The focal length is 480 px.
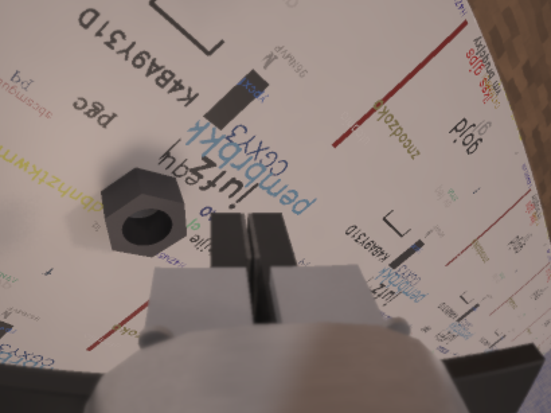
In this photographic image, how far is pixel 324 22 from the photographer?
6.84 inches

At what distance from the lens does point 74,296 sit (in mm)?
225

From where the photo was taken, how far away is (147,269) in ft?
0.754

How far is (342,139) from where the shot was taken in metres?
0.219

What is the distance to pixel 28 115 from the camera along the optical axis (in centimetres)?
15.3

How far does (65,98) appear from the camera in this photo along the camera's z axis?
0.507 feet
